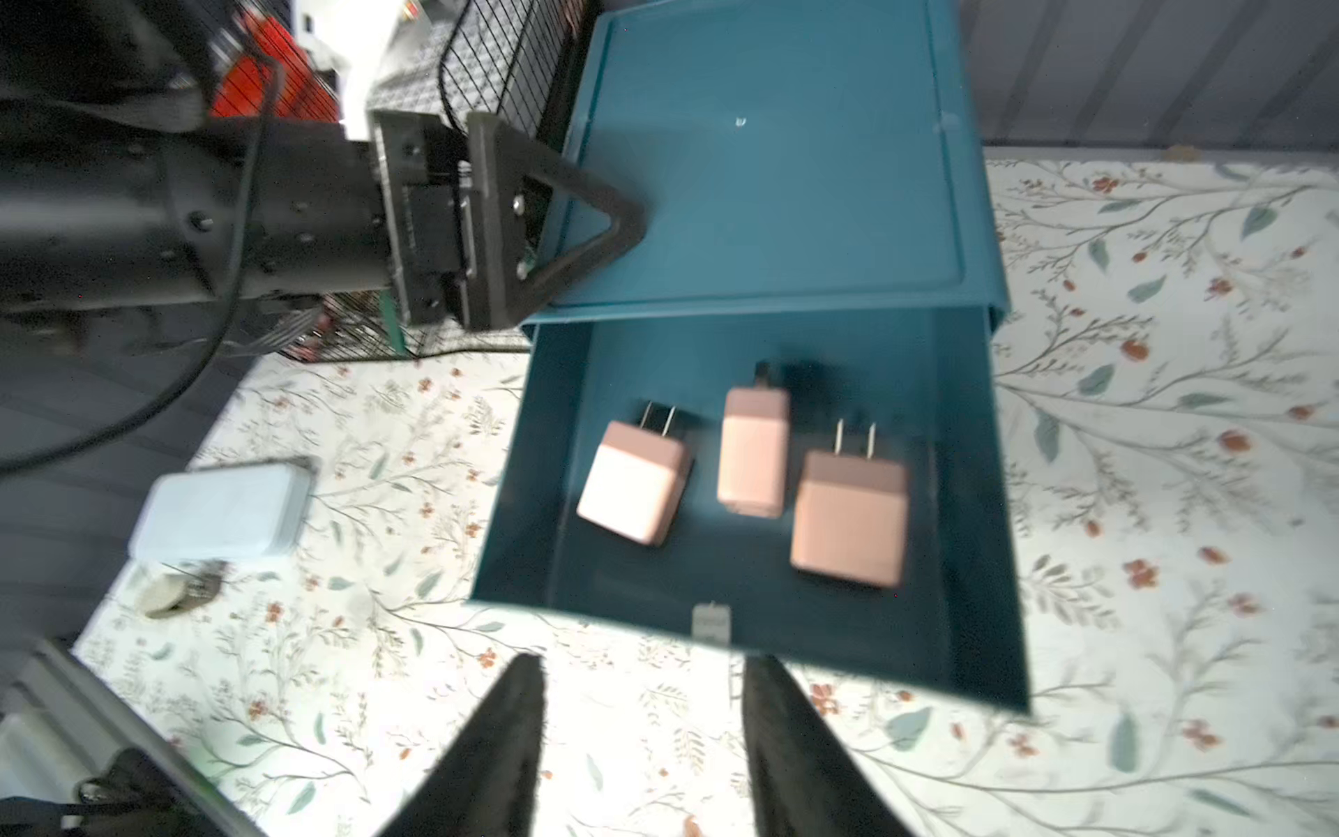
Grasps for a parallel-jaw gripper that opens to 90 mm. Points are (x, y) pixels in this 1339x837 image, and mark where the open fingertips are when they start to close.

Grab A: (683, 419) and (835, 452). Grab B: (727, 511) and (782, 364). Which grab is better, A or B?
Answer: A

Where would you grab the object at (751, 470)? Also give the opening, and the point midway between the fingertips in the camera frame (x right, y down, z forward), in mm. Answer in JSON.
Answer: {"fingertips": [[702, 455], [808, 466]], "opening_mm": 50, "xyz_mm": [48, 21, 225]}

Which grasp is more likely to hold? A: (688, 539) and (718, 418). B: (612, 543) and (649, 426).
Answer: B

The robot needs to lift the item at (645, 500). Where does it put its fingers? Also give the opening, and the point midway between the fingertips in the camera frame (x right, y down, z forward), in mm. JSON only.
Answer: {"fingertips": [[588, 554], [693, 419]], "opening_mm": 83, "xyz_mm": [-7, 35, 241]}

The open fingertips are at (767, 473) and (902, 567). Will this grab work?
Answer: No

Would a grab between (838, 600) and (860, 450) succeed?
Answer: Yes

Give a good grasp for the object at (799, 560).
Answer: [[819, 604], [858, 442]]

